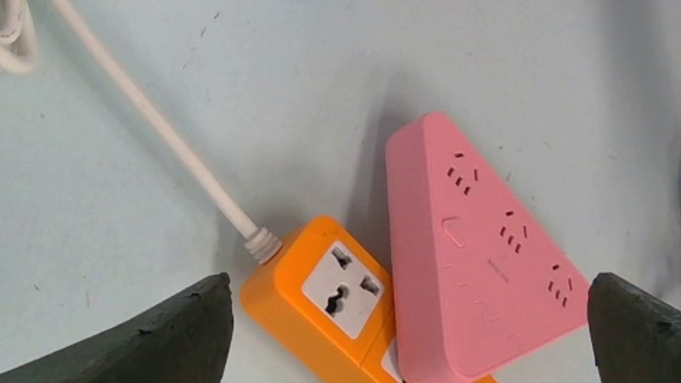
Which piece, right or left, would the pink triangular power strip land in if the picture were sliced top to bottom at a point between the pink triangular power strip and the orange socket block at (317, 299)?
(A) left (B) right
B
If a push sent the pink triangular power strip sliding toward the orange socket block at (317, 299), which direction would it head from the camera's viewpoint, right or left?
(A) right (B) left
B
